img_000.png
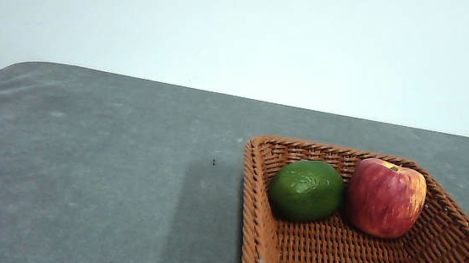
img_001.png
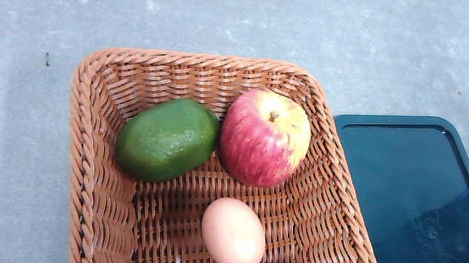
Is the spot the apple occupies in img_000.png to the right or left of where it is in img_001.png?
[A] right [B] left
[A] right
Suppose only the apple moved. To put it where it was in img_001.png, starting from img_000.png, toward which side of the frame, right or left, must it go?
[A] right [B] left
[B] left
